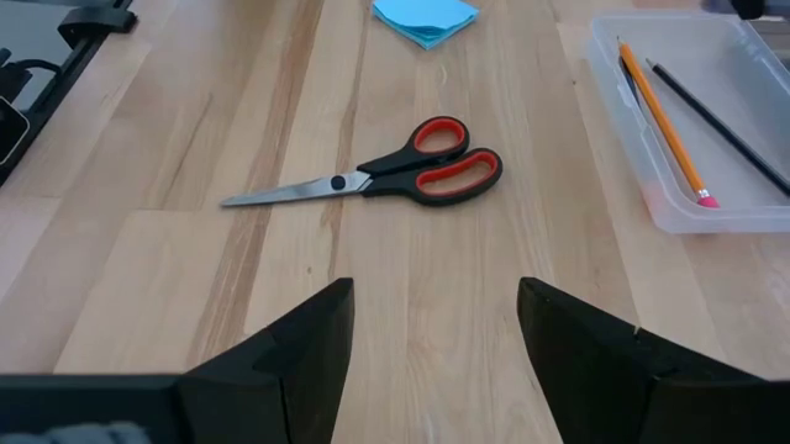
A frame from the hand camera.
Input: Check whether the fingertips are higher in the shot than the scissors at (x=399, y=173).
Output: No.
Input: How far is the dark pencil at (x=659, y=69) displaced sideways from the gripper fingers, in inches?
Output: Maybe 8.8 inches right.
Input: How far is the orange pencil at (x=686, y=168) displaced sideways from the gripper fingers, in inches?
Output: Maybe 8.0 inches right.
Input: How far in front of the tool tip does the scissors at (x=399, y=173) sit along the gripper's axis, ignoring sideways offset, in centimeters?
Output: I'd say 17.9 centimeters.
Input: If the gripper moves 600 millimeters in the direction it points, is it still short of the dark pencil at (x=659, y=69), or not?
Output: no
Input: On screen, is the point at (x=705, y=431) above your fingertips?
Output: No.
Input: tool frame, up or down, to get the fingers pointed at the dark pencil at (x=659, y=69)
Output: Go up.
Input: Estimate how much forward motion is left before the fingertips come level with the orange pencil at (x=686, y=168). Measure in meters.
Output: Looks like 0.193 meters.
